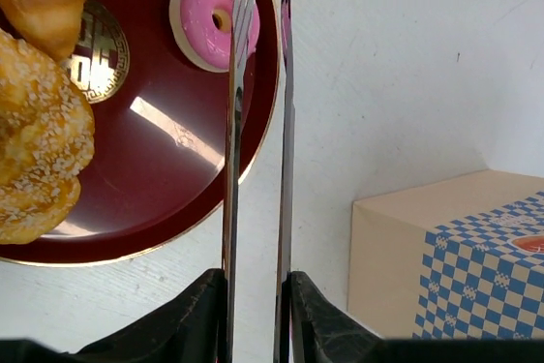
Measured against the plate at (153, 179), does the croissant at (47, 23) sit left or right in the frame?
left
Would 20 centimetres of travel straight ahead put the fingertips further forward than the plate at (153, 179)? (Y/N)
Y
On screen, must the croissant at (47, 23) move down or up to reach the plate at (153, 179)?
down
